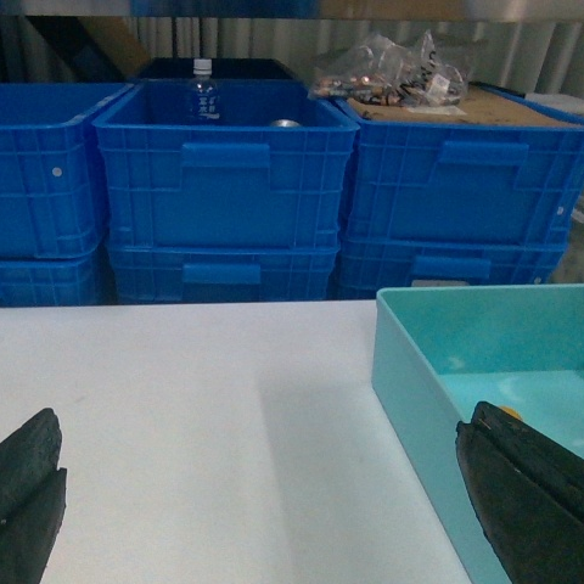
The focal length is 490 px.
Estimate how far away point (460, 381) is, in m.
0.50
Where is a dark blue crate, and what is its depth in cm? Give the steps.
Position in the image: (153, 276)
Opposite edges: (115, 274), (327, 277)
Apparent span = sqrt((327 - 115)**2 + (277 - 274)**2) = 212 px
Real span ~ 29.1 cm
Distance = focal length * real span / apparent span = 490 * 29.1 / 212 = 67.3 cm
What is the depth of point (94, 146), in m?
0.60
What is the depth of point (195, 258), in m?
0.65
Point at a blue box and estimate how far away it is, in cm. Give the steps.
Position in the image: (242, 183)
Opposite edges: (106, 166), (344, 166)
Apparent span = 344 - 106 = 238 px
Real span ~ 29.1 cm
Distance = focal length * real span / apparent span = 490 * 29.1 / 238 = 59.9 cm
